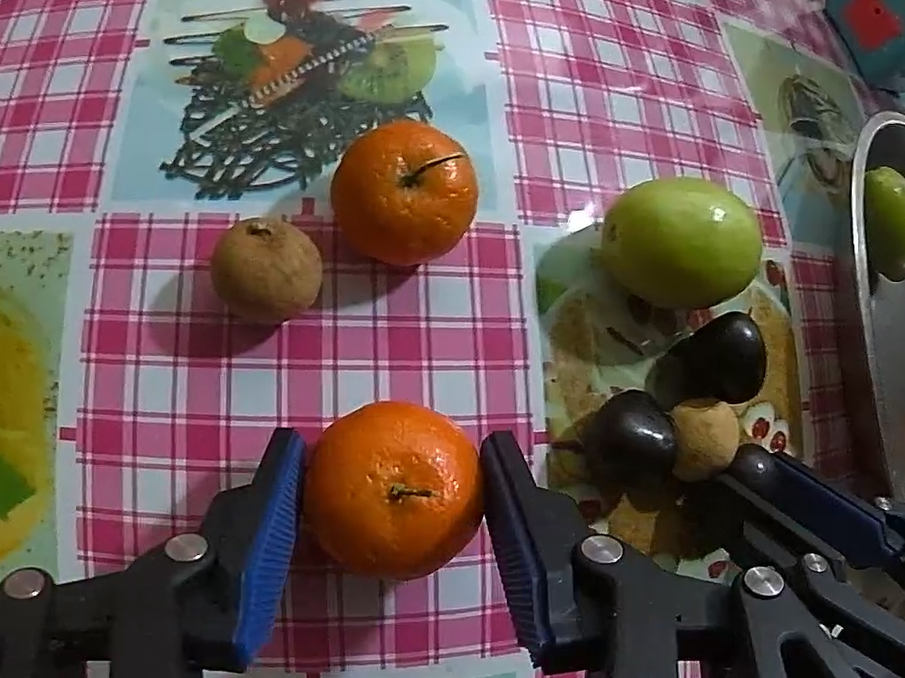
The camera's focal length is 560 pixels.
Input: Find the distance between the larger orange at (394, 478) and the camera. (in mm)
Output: ~104 mm
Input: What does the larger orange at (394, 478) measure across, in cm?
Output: ~3.6 cm
